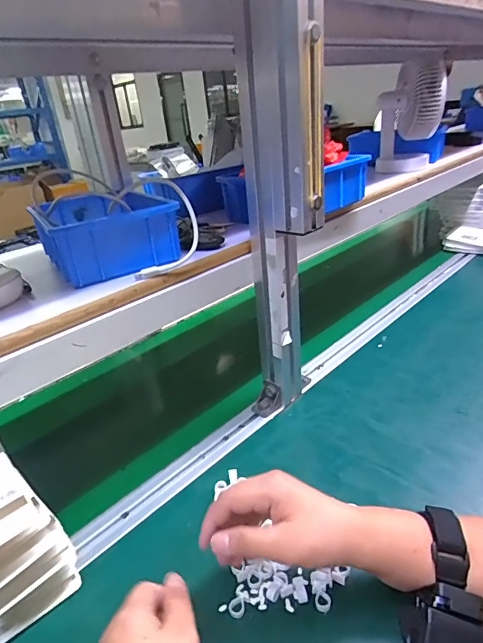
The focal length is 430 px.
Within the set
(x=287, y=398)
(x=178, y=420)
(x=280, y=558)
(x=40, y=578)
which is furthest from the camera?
(x=178, y=420)

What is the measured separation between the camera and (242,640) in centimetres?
34.2

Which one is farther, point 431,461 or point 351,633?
point 431,461

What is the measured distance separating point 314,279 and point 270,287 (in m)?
0.615

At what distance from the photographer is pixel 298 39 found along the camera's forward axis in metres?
0.384

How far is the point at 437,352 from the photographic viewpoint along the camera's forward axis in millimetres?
668

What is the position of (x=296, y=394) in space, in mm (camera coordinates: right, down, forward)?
(79, 105, 615)

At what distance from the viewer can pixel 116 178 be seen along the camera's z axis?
714 mm

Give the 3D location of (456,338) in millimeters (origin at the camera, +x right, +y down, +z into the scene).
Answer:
(354, 28, 705)

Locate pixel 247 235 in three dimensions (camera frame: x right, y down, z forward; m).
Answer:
(0.008, -0.109, 0.537)

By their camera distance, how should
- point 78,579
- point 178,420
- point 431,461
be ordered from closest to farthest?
point 78,579 < point 431,461 < point 178,420

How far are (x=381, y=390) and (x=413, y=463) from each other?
0.138 meters

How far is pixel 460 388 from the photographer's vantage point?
0.586m

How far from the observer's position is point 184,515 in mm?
453

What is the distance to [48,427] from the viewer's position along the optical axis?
71.2 centimetres

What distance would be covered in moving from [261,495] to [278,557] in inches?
1.72

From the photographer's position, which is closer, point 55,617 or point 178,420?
point 55,617

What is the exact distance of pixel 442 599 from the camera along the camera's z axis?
296mm

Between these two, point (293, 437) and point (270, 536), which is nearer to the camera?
point (270, 536)

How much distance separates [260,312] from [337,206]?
0.630 ft

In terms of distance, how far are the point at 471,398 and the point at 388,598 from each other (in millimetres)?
310

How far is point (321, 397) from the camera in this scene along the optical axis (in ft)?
2.008

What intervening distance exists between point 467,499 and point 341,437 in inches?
5.92
